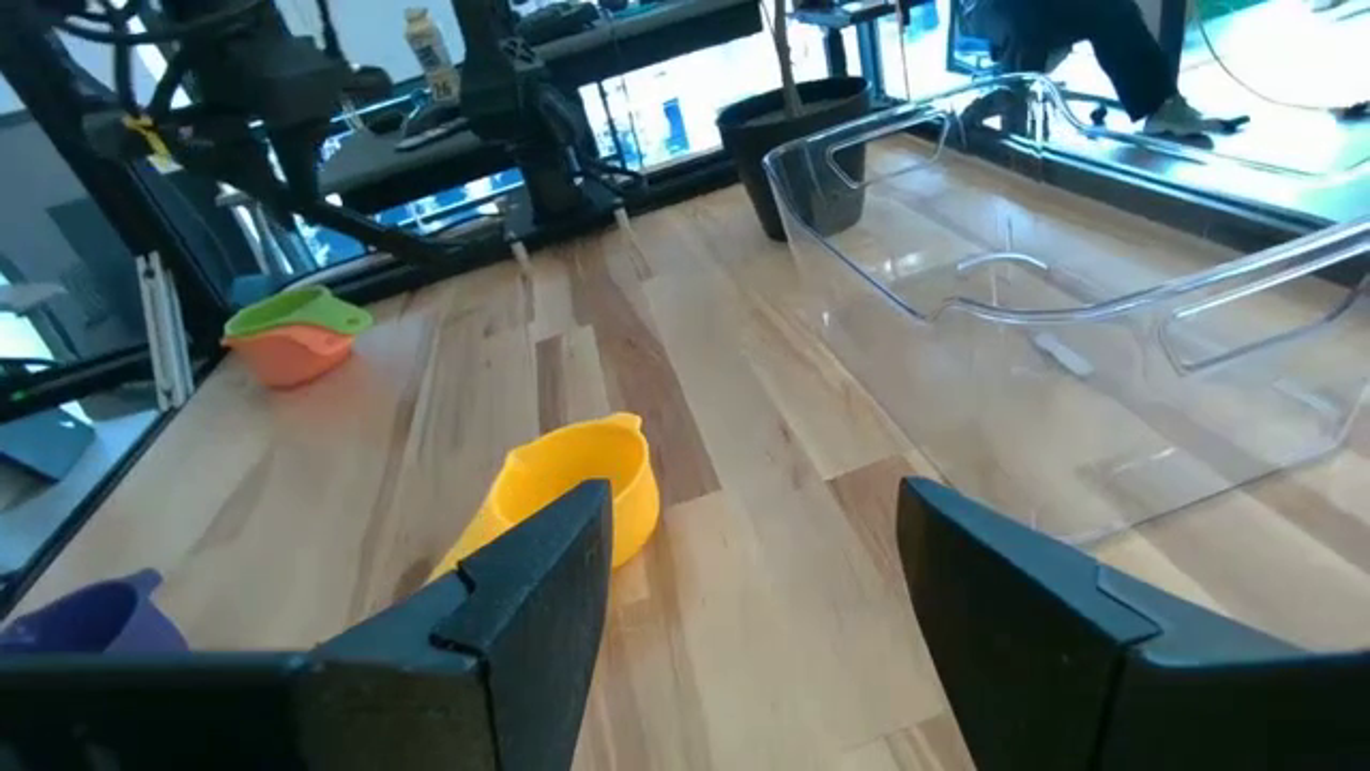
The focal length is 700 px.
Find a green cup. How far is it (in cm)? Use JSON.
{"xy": [302, 307], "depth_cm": 59.0}
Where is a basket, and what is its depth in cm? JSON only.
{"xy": [1109, 365], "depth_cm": 21.6}
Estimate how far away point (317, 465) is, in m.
0.447
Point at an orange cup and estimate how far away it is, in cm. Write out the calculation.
Location: (292, 352)
Edges: (285, 326), (296, 385)
Apparent span = √((296 − 285)² + (385 − 326)²) = 60 px
Physical span ≈ 4.9 cm
Distance = focal length × physical span / apparent span = 700 × 4.9 / 60 = 57.2 cm
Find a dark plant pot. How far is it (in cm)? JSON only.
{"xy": [758, 129], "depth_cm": 50.3}
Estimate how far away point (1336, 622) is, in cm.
20.8
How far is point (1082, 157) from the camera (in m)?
0.505
